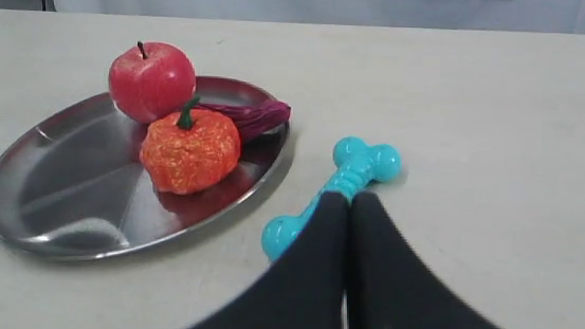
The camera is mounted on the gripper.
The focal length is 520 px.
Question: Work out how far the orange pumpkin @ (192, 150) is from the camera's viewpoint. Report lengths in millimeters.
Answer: around 408mm

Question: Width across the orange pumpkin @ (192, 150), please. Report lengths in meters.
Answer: around 0.078m

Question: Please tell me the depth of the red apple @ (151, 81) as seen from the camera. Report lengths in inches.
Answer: around 19.3in

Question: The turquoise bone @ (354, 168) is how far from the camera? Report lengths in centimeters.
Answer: around 40.7cm

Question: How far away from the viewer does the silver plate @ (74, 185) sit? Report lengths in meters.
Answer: around 0.451m

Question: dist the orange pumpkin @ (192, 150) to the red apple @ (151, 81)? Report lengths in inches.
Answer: around 4.5in

